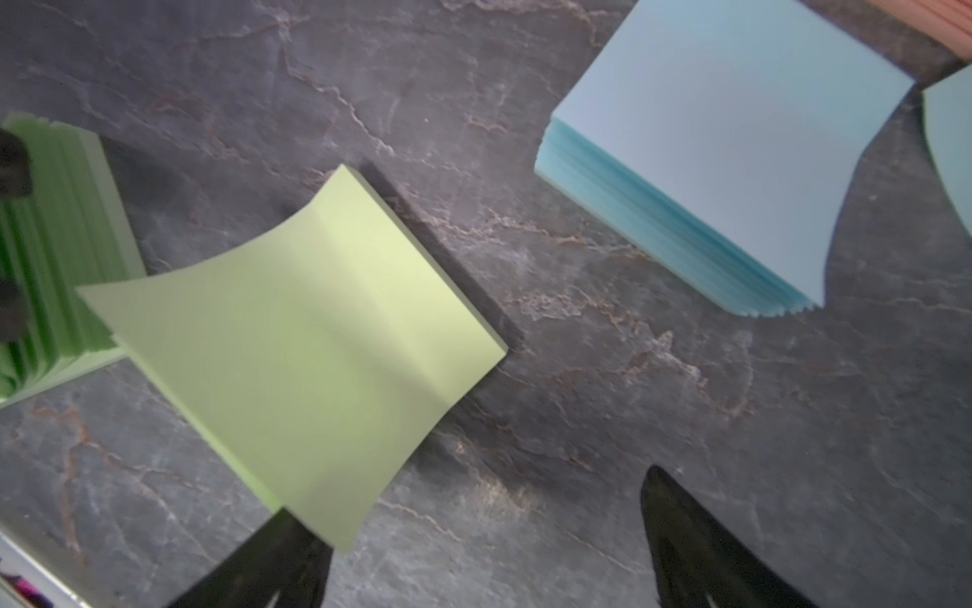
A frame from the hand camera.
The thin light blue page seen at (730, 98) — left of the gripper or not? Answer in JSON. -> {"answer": false}
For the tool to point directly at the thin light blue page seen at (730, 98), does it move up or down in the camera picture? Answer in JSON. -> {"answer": "up"}
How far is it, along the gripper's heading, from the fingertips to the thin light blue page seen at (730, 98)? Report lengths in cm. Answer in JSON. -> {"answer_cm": 5.5}
